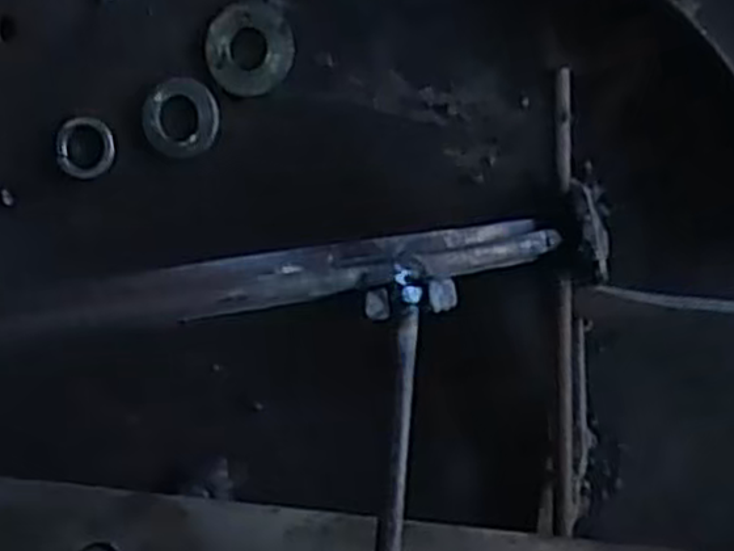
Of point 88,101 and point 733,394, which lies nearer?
point 733,394

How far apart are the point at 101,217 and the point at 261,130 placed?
59mm

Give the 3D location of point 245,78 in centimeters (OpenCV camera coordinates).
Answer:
(-3.6, -5.8, 28.3)

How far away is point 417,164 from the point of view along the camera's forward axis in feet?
0.889

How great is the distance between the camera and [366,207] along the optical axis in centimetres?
27.4

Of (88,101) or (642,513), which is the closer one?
(642,513)

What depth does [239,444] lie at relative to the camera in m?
0.297

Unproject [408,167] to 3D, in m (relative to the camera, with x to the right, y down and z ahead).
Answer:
(0.012, -0.031, 0.271)

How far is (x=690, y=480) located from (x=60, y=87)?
22.1 cm

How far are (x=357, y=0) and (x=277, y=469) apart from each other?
0.141 metres

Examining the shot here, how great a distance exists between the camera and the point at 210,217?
0.289 metres

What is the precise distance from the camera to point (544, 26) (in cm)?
25.8

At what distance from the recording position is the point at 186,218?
291 mm

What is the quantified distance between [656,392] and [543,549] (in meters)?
0.061

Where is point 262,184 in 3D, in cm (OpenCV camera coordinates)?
(-3.1, -2.7, 28.4)

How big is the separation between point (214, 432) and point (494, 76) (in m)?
0.137

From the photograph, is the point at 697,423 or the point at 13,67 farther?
the point at 13,67

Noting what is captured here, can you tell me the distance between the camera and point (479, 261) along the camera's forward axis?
0.201m

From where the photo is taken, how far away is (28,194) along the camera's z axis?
30.6 cm

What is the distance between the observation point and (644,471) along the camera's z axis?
265 millimetres

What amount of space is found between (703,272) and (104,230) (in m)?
0.177
